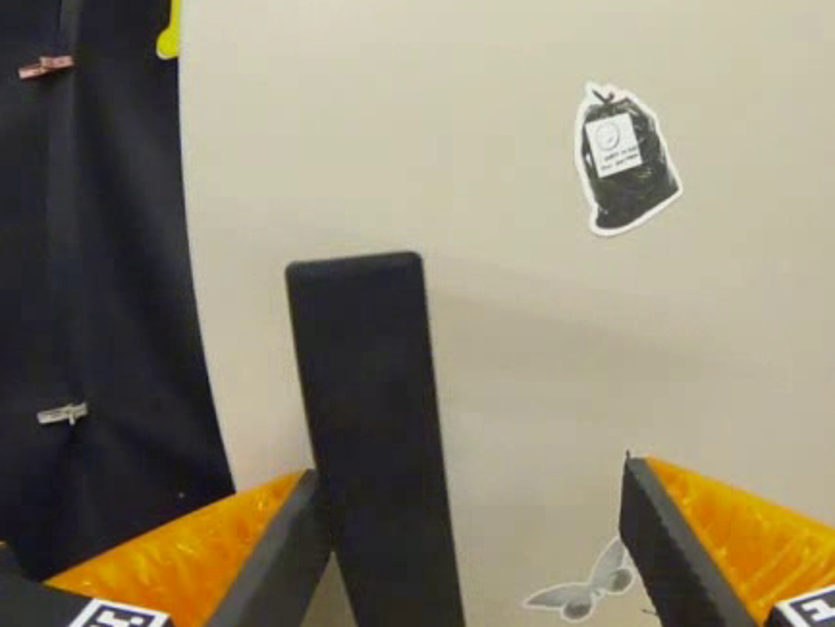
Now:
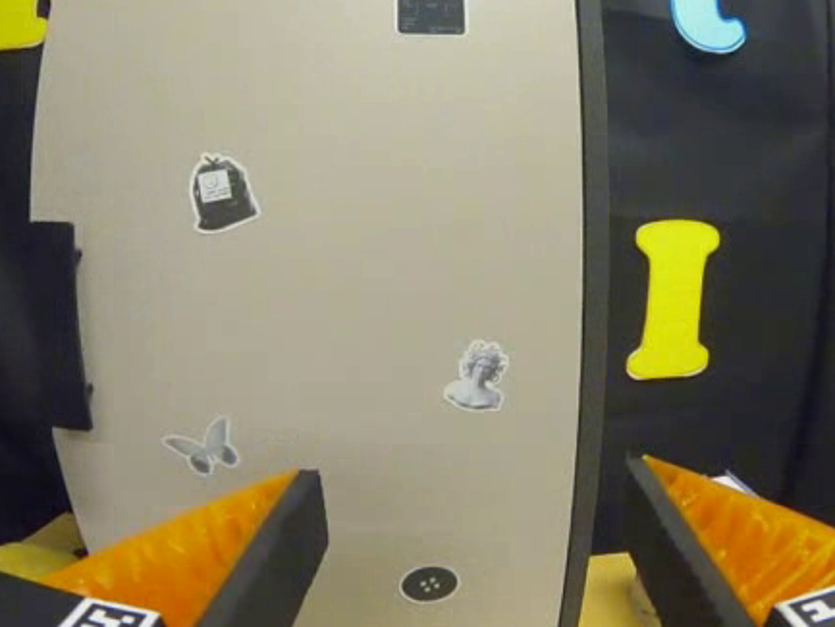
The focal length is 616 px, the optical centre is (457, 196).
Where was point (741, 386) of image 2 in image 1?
out of view
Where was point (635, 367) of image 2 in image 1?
out of view
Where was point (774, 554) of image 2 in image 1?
on the gripper
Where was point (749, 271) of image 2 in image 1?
out of view
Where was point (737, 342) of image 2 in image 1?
out of view
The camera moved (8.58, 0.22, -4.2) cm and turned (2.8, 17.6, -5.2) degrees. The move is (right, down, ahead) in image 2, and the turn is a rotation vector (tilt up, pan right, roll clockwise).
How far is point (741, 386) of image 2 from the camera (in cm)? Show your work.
Match in image 1: out of view, so can't triangulate
Estimated depth ≈ 83.9 cm
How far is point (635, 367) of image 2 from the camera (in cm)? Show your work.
Match in image 1: out of view, so can't triangulate
Estimated depth ≈ 83.9 cm
